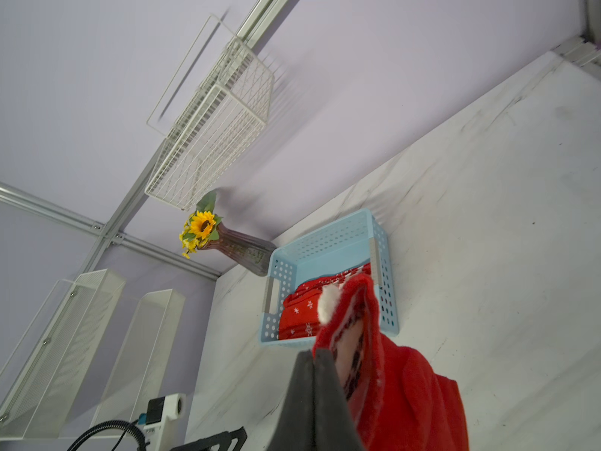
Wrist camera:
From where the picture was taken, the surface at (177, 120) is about 0.541 m away.
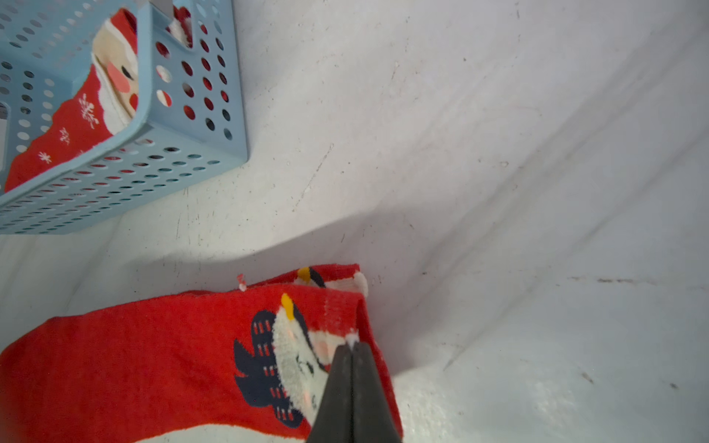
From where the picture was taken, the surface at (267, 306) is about 0.136 m away.
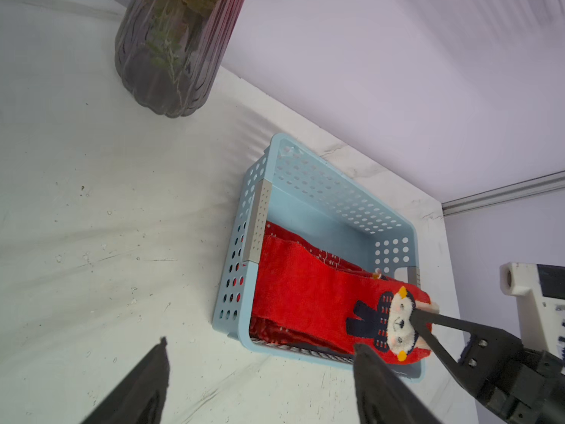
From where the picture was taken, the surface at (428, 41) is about 0.365 m away.
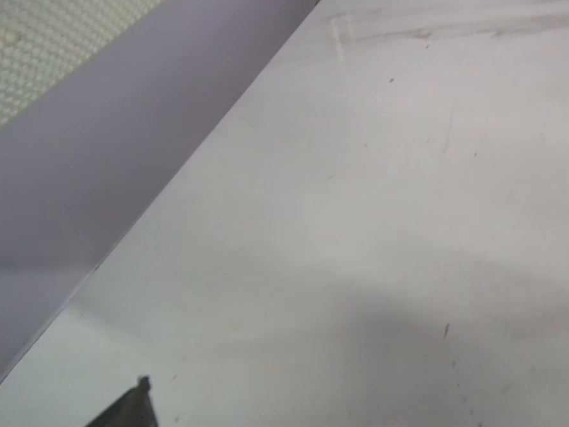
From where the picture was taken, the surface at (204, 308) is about 0.252 m away.
